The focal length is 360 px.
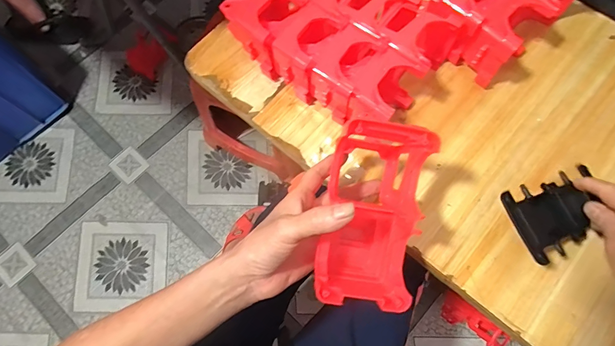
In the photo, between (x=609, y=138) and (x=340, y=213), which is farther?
(x=609, y=138)

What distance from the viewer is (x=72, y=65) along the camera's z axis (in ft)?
3.611

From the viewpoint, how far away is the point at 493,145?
0.418 meters

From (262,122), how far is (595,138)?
0.393 metres

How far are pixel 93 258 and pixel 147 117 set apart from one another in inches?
16.28

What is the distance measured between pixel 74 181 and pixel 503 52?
104.0 centimetres

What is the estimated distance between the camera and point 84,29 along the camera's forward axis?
1.121m

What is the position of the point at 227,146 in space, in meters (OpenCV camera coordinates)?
(-0.209, -0.069, 0.937)

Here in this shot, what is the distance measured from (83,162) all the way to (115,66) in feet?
1.073

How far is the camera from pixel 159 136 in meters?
1.028

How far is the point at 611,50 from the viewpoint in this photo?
454 millimetres

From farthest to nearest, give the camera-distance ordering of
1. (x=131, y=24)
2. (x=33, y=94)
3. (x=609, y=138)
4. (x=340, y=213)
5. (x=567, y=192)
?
(x=131, y=24) → (x=33, y=94) → (x=609, y=138) → (x=567, y=192) → (x=340, y=213)

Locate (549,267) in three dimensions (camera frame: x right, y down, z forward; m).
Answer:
(0.254, 0.099, 0.375)

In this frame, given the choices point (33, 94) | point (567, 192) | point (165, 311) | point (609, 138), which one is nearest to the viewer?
point (165, 311)

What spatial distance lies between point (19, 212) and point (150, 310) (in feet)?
2.864

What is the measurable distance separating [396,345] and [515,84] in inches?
14.61

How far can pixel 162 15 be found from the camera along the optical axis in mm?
1196

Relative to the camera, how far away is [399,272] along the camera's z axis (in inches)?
12.70

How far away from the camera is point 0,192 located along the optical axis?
963 mm

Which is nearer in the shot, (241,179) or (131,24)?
(241,179)

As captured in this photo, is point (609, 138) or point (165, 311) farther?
point (609, 138)

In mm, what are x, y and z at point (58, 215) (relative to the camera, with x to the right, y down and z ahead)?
(-656, 111, 943)

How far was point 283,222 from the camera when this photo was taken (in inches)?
11.38
